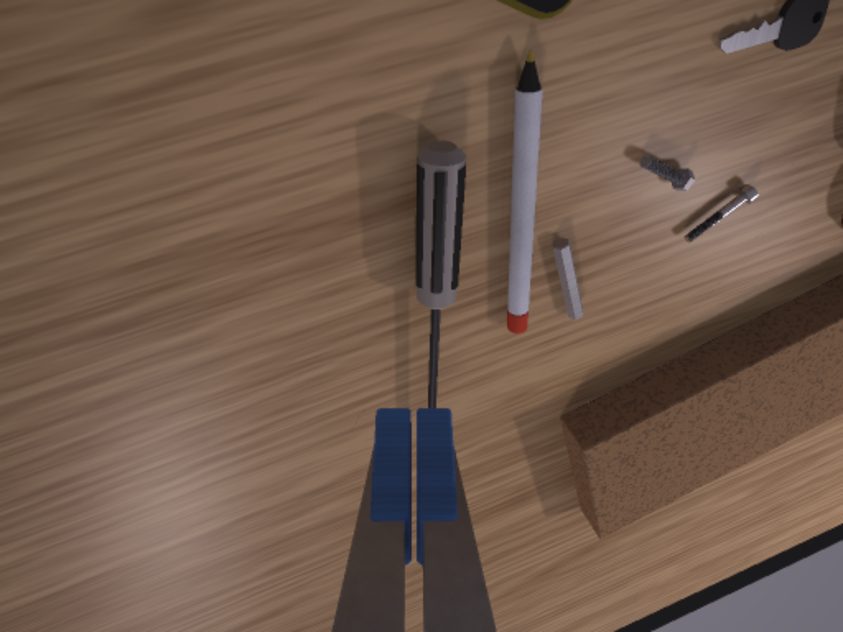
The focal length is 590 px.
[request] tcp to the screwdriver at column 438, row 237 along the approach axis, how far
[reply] 3.5 in ahead.
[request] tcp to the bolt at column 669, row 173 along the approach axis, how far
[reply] 5.1 in ahead.
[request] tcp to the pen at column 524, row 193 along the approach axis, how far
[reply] 4.2 in ahead.
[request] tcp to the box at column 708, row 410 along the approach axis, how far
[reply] 4.9 in ahead.
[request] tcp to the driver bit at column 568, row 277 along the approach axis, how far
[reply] 4.6 in ahead.
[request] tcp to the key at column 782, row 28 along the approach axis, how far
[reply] 5.8 in ahead.
